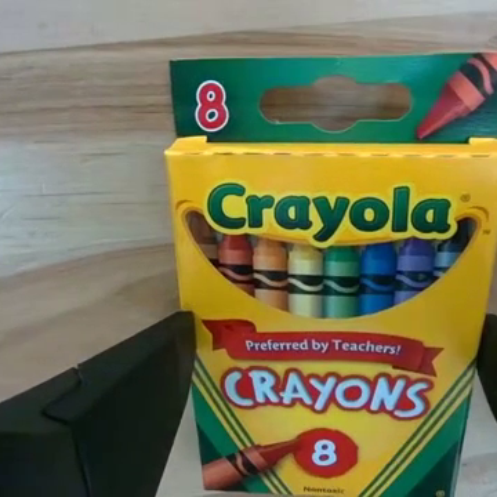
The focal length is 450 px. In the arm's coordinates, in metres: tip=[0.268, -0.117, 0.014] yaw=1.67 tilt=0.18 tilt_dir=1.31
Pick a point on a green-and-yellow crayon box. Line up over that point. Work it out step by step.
Green-and-yellow crayon box: at (332, 304)
Spot straight below the gripper: (334, 330)
Gap right in the picture: about -0.003 m
Gap up in the picture: about 0.011 m
Picture right, in the arm's axes = (cos(yaw), sin(yaw)) = (cos(1.67), sin(1.67)) = (-0.099, 0.995)
Picture up, in the arm's axes = (-sin(yaw), cos(yaw)) = (-0.995, -0.099)
Move = gap right * picture right + gap up * picture up = -0.003 * (-0.099, 0.995) + 0.011 * (-0.995, -0.099) = (-0.011, -0.004) m
Goal = tip + move = (0.268, -0.117) + (-0.011, -0.004) = (0.257, -0.121) m
Distance to move = sqrt((-0.011)^2 + (-0.004)^2) = 0.012 m
Lined up already (within 0.02 m)? 0.012 < 0.02, so yes
